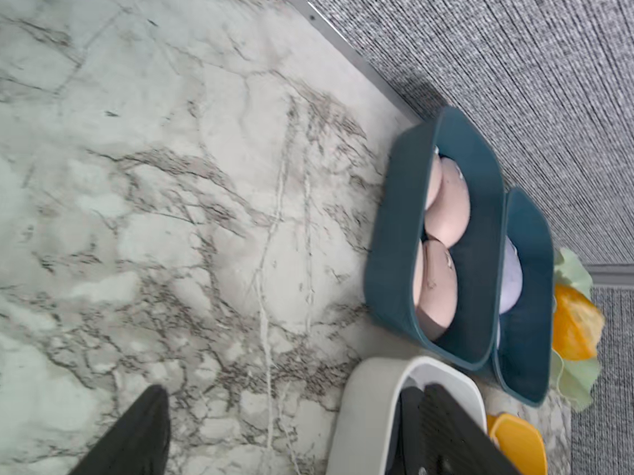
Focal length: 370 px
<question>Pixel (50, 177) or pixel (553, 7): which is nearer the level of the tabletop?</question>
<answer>pixel (50, 177)</answer>
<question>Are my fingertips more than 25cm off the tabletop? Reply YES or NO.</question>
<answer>NO</answer>
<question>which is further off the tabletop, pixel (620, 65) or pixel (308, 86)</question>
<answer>pixel (620, 65)</answer>
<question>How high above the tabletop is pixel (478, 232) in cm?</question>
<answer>4.2cm</answer>
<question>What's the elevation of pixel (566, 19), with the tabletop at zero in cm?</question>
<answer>16.2cm</answer>
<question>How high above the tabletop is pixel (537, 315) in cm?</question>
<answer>5.2cm</answer>
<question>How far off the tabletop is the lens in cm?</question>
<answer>25.3cm</answer>
